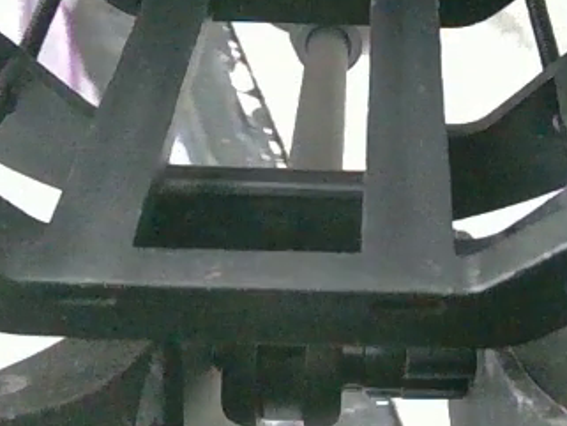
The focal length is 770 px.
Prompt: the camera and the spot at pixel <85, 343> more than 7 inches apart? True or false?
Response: false

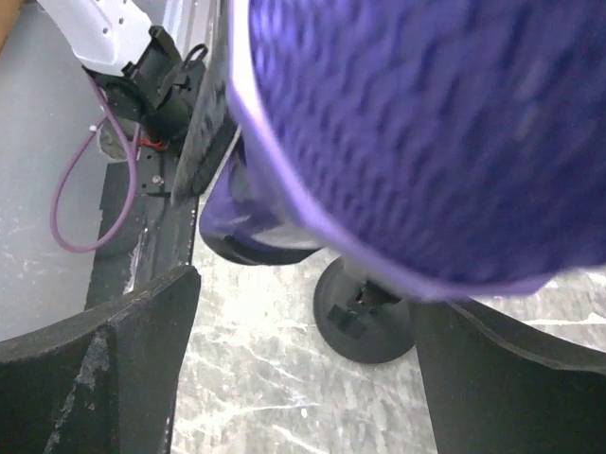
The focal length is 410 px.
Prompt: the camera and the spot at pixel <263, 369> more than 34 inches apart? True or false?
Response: false

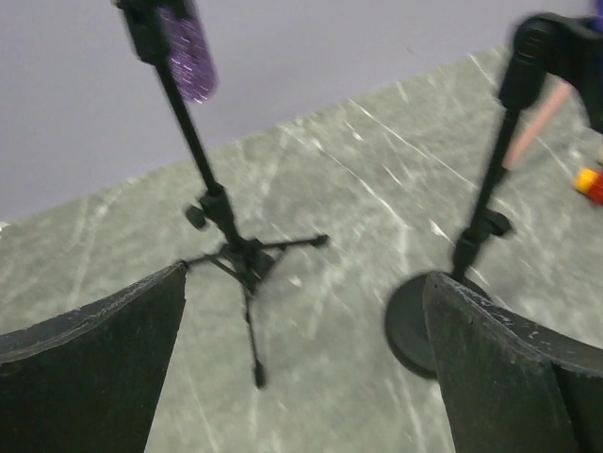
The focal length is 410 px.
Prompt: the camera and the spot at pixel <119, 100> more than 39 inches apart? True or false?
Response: false

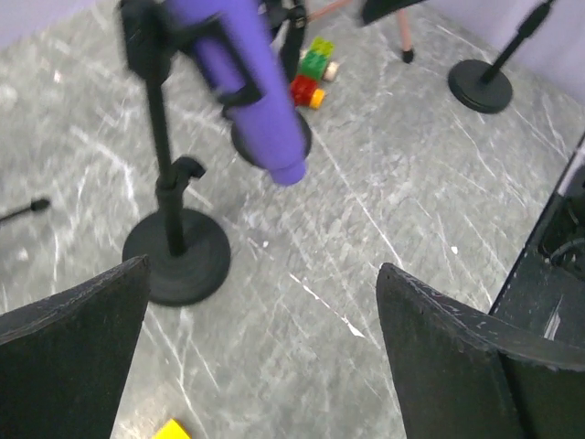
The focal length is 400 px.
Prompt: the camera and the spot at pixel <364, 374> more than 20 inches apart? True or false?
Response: false

